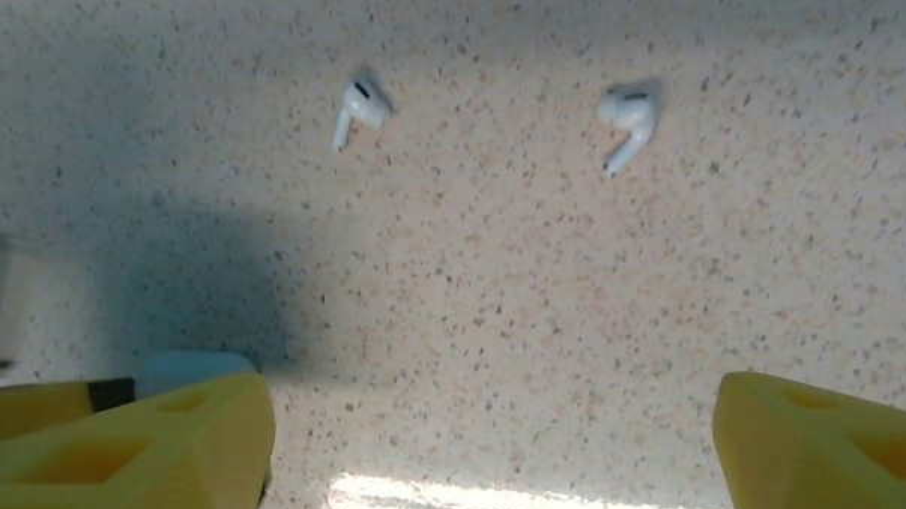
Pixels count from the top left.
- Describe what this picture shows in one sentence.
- Two white wireless earbuds lie apart on a pale speckled surface, with yellow gripper fingers showing at the bottom corners.
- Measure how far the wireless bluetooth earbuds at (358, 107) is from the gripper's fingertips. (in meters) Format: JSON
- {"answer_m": 0.175}
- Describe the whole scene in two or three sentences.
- A pale surface with brown and grey speckles fills the view, and two white wireless earbuds rest on it near the top. Yellow gripper fingers reach in from the lower left and lower right, and a pale rounded object is partly hidden behind the left one. A soft shadow falls across the left side, and a bright patch of light shows along the bottom edge.
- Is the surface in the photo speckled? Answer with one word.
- Yes
